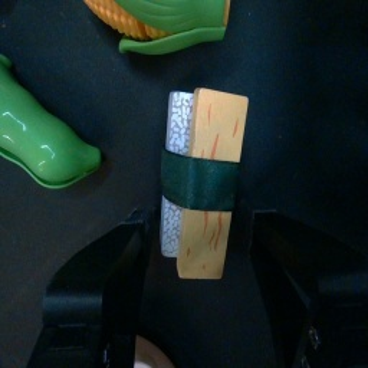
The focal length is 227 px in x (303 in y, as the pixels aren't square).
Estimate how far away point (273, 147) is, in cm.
14.7
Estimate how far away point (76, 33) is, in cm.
13.4
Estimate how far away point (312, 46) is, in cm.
13.7
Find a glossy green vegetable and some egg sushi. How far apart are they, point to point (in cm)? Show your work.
Glossy green vegetable: pixel (39, 137), depth ≈ 11.9 cm
Egg sushi: pixel (203, 180), depth ≈ 11.7 cm
Difference across the image ≈ 8.8 cm
Depth difference = 11.9 − 11.7 = 0.2 cm
Distance = √(difference across the image² + depth difference²) = √(8.8² + 0.2²) = 8.8 cm
